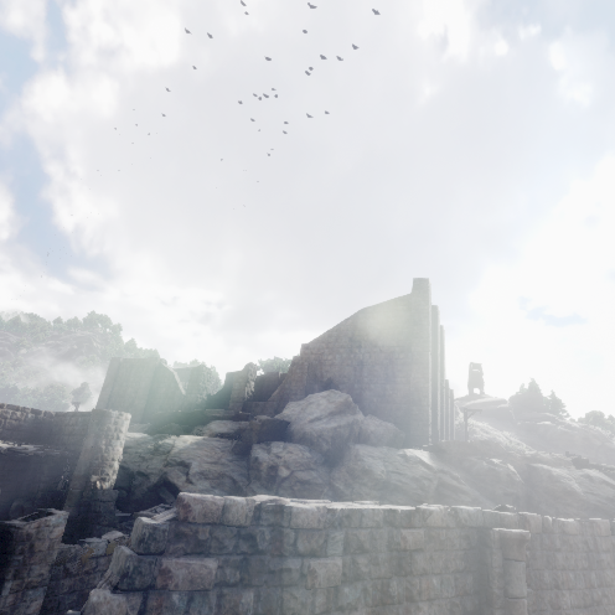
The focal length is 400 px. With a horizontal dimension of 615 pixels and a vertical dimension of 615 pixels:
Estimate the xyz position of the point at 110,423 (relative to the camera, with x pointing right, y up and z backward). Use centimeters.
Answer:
(-961, -586, -2022)

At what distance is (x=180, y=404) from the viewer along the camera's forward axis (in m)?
35.1

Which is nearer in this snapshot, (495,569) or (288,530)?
(288,530)

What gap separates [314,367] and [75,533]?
17937 millimetres

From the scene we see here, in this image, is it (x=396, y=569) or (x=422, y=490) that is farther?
(x=422, y=490)

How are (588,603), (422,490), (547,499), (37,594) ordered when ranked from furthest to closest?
(547,499), (422,490), (37,594), (588,603)

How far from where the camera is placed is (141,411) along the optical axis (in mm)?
36038

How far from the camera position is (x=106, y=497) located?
1875cm

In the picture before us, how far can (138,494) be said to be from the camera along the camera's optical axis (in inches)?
827

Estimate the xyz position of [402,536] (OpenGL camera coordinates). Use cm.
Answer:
(186, -448, -742)

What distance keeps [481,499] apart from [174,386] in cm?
2699

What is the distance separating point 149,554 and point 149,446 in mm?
21175

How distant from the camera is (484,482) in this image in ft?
65.4

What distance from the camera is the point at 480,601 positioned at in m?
7.90

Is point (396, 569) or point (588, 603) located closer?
point (396, 569)

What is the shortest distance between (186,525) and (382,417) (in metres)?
23.4

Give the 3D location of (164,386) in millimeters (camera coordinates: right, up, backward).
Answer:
(-12738, -7345, -36631)

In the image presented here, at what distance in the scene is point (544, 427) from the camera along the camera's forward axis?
2741 inches

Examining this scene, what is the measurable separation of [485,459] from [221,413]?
62.0ft

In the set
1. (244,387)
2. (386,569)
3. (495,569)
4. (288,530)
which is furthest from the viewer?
(244,387)

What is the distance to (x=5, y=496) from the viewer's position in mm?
20487

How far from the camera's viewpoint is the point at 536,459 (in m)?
22.4

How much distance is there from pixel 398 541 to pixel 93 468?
55.7ft
